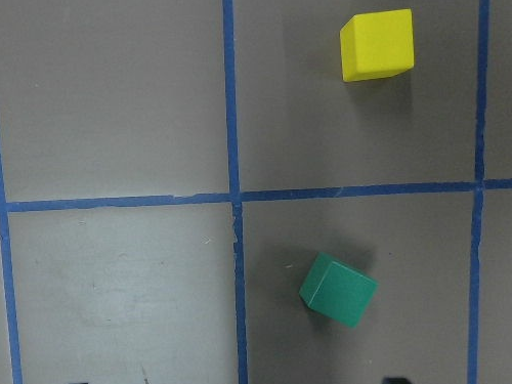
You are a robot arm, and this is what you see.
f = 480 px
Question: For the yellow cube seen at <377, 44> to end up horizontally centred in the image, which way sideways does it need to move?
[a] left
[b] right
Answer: [a] left

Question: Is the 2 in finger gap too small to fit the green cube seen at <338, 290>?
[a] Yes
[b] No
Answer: [a] Yes

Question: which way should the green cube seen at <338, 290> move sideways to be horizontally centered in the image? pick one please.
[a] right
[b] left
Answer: [b] left

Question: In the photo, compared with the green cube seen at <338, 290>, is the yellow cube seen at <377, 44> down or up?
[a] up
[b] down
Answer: [a] up

